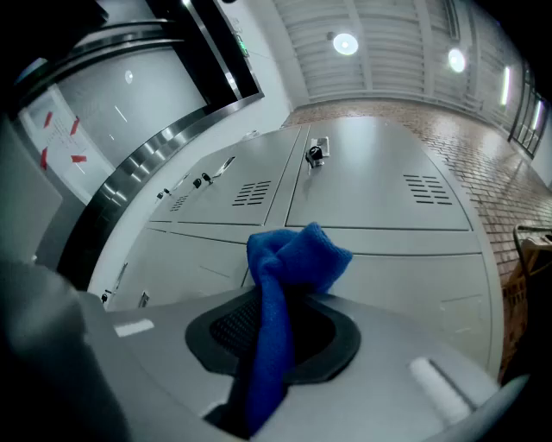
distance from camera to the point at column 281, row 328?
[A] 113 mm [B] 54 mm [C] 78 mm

C

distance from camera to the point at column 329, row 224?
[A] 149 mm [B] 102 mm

A

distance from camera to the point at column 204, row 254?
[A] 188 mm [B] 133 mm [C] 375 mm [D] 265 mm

A

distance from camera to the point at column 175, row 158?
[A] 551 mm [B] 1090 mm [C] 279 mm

A

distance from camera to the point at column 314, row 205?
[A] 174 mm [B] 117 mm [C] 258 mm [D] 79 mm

A

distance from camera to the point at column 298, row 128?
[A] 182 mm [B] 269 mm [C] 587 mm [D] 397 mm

D

